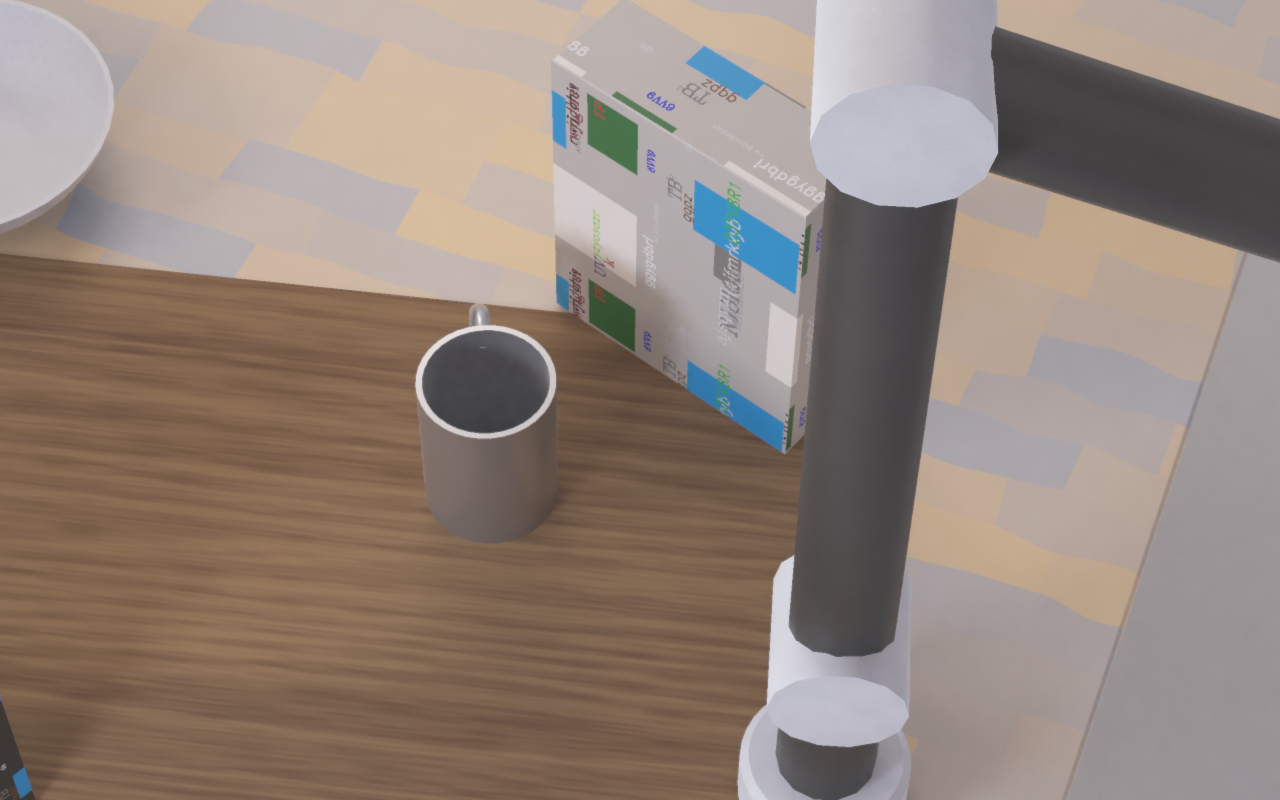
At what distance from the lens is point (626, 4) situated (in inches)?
54.92

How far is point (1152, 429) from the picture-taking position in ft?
4.872

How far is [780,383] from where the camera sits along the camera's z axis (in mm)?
1428

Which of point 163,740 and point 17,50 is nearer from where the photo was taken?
point 163,740

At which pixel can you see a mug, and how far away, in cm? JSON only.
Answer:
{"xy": [488, 398], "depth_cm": 144.8}

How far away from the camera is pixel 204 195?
1572 millimetres

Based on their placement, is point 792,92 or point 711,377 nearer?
point 711,377

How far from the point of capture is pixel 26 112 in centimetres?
159.8

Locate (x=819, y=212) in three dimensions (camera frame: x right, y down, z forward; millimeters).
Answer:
(84, -87, 1325)

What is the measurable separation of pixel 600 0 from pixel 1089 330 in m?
0.357

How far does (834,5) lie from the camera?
94.4 cm

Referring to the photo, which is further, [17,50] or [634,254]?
[17,50]

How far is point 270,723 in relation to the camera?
4.513 feet

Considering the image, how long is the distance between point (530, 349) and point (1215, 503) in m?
0.996

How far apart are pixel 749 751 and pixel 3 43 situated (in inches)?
24.14

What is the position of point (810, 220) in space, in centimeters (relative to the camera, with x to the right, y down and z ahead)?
(7.9, -8.3, 132.2)

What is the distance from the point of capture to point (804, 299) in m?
1.371
